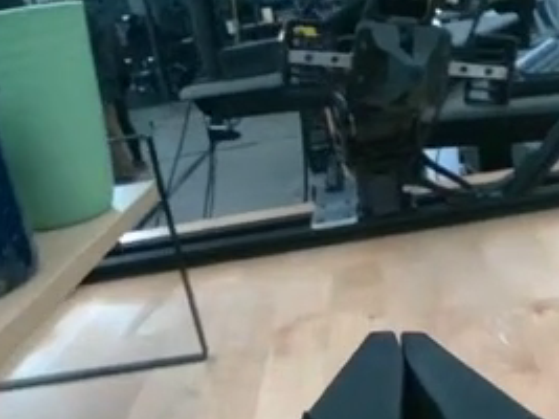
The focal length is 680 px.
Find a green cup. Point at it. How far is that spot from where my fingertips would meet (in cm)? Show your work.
Where the fingertips would meet: pixel (400, 368), depth ≈ 11.0 cm
Green cup: pixel (19, 51), depth ≈ 35.9 cm
Forward = object depth − fingertip depth = 35.9 − 11.0 = 24.9 cm
Right of the fingertips ≈ -18.0 cm
Down from the fingertips ≈ -12.5 cm
Distance = √(forward² + right² + down²) = √(24.9² + (-18.0)² + (-12.5)²) = 33.2 cm
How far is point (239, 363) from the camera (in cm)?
51.9
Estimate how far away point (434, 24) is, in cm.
54.3
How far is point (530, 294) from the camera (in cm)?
53.9
